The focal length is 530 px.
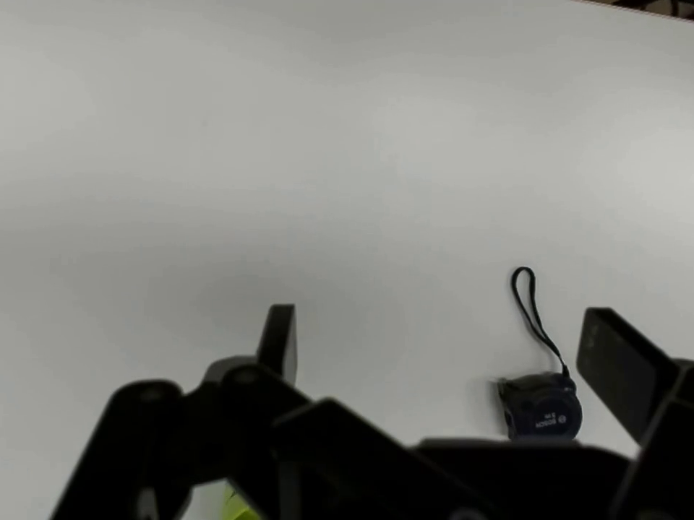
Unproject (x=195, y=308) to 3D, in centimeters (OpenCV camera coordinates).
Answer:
(-12.2, 3.9, 42.5)

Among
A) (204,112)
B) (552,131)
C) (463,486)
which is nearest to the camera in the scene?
(463,486)

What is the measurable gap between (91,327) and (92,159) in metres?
0.131

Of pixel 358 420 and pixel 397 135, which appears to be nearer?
pixel 358 420

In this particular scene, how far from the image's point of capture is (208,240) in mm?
418

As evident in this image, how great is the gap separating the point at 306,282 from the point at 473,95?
201 mm

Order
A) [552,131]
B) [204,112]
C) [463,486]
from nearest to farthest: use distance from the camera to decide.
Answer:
[463,486] < [204,112] < [552,131]

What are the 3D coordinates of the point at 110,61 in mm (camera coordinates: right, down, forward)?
(-173, -146, 389)

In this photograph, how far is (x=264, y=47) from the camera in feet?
1.312

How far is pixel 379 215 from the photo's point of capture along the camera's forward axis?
43.2 cm

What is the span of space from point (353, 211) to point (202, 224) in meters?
0.120

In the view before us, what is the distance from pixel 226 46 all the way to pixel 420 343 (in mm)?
283

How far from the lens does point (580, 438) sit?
0.488m

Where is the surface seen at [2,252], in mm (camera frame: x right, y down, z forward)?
(-261, -6, 400)

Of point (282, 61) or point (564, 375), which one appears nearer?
point (282, 61)

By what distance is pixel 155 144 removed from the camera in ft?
1.317

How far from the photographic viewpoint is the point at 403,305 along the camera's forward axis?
17.58 inches

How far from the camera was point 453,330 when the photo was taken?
0.456 meters

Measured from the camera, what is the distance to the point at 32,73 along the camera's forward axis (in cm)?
38.4

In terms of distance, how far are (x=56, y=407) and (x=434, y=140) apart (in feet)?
1.224

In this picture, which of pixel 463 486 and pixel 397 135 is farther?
pixel 397 135

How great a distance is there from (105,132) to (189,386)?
20.9 centimetres

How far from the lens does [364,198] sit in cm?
42.8
